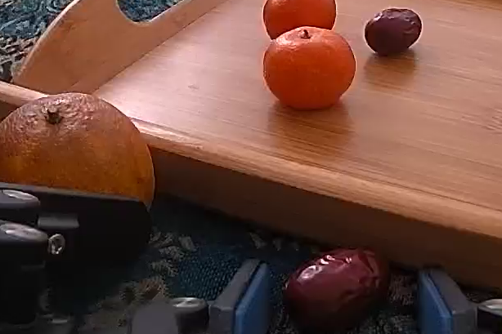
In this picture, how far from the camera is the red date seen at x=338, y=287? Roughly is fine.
16 centimeters from the camera.

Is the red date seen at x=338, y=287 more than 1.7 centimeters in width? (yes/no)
yes

